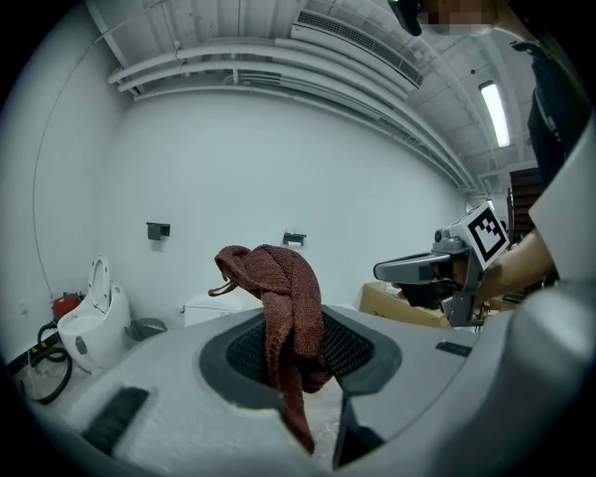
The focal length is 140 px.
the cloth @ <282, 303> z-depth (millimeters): 88
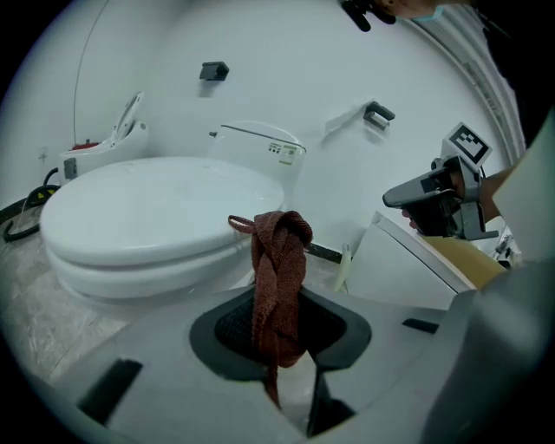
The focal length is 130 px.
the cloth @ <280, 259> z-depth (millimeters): 99
